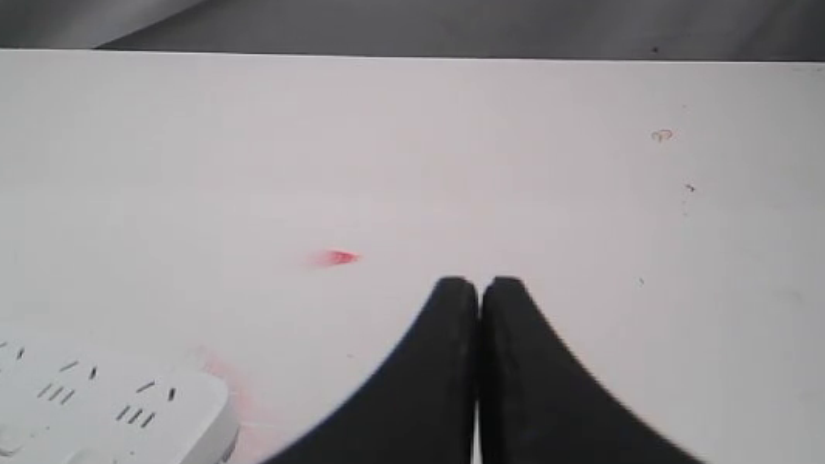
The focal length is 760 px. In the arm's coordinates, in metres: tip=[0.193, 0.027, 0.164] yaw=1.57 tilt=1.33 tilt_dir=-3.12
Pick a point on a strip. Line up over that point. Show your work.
Strip: pixel (82, 440)
Where the gripper would land: below the picture
Offset right in the picture ≈ -0.158 m
Offset up in the picture ≈ 0.105 m
Picture right, in the arm's axes = (cos(yaw), sin(yaw)) = (cos(1.57), sin(1.57)) = (0.001, 1.000)
Picture up, in the arm's axes = (-sin(yaw), cos(yaw)) = (-1.000, 0.001)
Move = offset right · picture right + offset up · picture up = -0.158 · (0.001, 1.000) + 0.105 · (-1.000, 0.001) = (-0.105, -0.158) m
New position = tip + move = (0.193, 0.027) + (-0.105, -0.158) = (0.088, -0.131) m
Distance to move = √((-0.105)² + (-0.158)²) = 0.190 m
Already lined up (within 0.02 m)? 0.190 ≥ 0.02, so no
